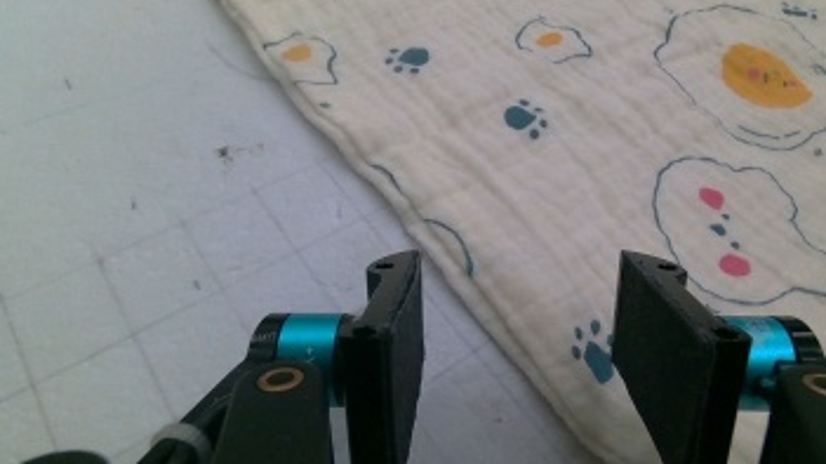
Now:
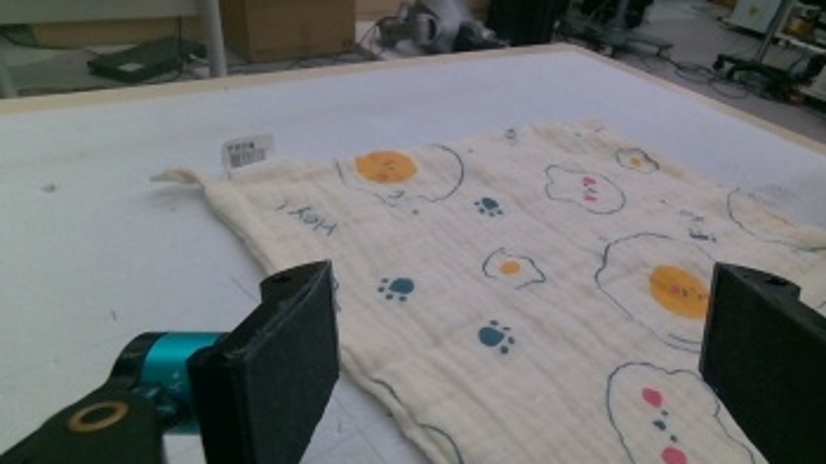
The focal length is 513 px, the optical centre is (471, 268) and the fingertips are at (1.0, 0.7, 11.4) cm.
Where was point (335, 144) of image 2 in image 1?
out of view
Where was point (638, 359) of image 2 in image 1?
[698, 153]
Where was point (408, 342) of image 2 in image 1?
[417, 122]
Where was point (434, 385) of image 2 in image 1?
[445, 173]
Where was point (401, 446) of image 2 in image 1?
[406, 238]
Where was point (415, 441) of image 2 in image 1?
[416, 238]
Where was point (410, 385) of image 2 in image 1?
[416, 172]
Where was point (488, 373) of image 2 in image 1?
[512, 161]
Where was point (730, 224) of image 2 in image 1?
out of view
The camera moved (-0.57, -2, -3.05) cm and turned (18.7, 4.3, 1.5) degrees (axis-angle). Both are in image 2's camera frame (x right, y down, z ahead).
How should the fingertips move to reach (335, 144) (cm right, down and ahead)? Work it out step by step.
Same point in image 1: out of view, so can't triangulate
Depth by eye: about 31.7 cm
Right of the camera = (x - centre x) * depth / focal length = (335 - 471) * 31.7 / 513 = -8.4 cm
Down from the camera = (y - centre y) * depth / focal length = (144 - 268) * 31.7 / 513 = -7.7 cm
From the fingertips = (right, down, depth) - fingertips = (-8.4, -7.7, 31.7) - (1.0, 0.7, 11.4) = (-9.4, -8.4, 20.3) cm
Would the fingertips close on that exact spot? no
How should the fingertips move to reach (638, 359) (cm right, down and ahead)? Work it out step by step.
Same point in image 1: (698, 153)
Lens distortion: small
With the camera's turn undone = (698, 153) rotated by (-18.7, -4.3, -1.5) degrees = (648, 318)
Disparity in y = 318 - 359 = -41 px
Pixels from centre = 318 - 268 = 50 px
Depth = (focal length * move down - pixels from centre * move ahead) / disparity = (513 * (-2) - 50 * (-3.05)) / (-41) = (-1026 - (-152.5)) / (-41) = -873.5 / (-41) = 21.3 cm
Right of the camera = (x - centre x) * depth / focal length = (638 - 471) * 21.3 / 513 = 6.9 cm
Down from the camera = (y - centre y) * depth / focal length = (359 - 268) * 21.3 / 513 = 3.8 cm
From the fingertips = (right, down, depth) - fingertips = (6.9, 3.8, 21.3) - (1.0, 0.7, 11.4) = (5.9, 3.1, 9.9) cm
Would the fingertips close on that exact spot? no
